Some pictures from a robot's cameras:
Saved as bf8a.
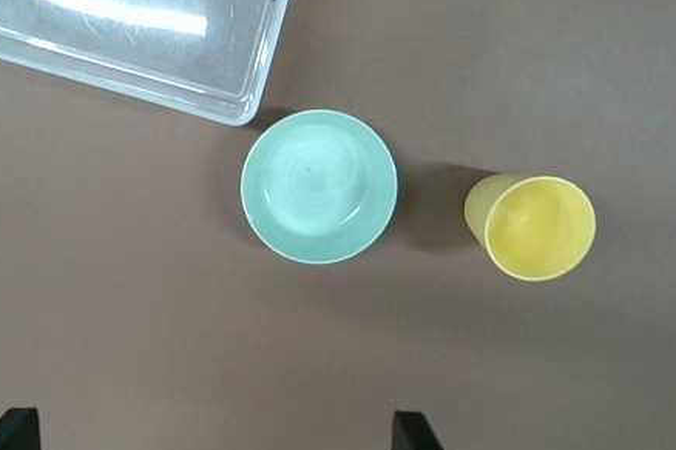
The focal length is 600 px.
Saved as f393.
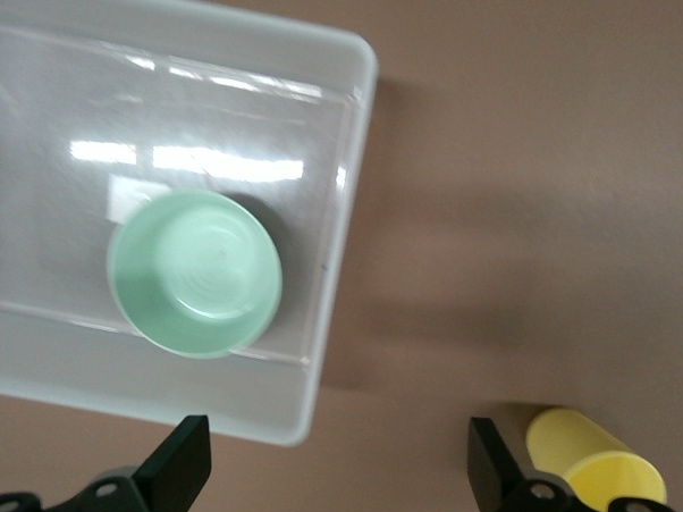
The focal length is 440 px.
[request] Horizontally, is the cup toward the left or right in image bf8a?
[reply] right
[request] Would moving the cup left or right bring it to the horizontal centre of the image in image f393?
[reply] right
